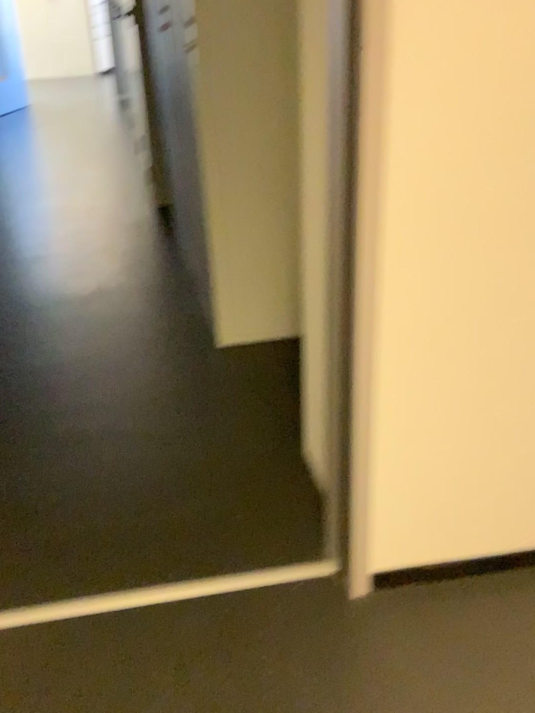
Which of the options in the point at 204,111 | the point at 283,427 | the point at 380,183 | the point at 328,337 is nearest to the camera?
the point at 380,183

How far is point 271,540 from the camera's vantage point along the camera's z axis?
71.2 inches

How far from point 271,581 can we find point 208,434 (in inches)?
25.8

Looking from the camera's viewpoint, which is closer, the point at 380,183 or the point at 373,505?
the point at 380,183

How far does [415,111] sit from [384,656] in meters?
0.97

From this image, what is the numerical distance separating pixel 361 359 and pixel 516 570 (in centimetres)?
64

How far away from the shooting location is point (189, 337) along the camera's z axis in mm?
2898

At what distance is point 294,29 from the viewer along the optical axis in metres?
2.31

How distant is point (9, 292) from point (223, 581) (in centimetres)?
216

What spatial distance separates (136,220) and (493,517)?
3076mm

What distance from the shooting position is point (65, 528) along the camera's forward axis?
1875mm

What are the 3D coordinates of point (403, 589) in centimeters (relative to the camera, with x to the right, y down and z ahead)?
(28, 48, 166)

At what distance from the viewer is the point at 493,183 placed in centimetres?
133

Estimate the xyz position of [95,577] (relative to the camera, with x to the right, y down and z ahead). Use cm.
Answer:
(-37, 48, 171)

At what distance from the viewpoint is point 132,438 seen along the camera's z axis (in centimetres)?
226

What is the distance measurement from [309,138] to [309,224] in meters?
0.18

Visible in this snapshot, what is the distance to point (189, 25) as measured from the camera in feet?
7.82

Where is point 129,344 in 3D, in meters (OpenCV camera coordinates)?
(-0.49, -0.04, 2.86)

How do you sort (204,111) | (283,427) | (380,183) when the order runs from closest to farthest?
1. (380,183)
2. (283,427)
3. (204,111)

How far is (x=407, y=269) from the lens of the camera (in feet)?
4.48

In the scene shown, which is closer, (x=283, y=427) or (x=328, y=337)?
(x=328, y=337)

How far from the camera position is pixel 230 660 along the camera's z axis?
1493mm

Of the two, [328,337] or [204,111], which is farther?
[204,111]
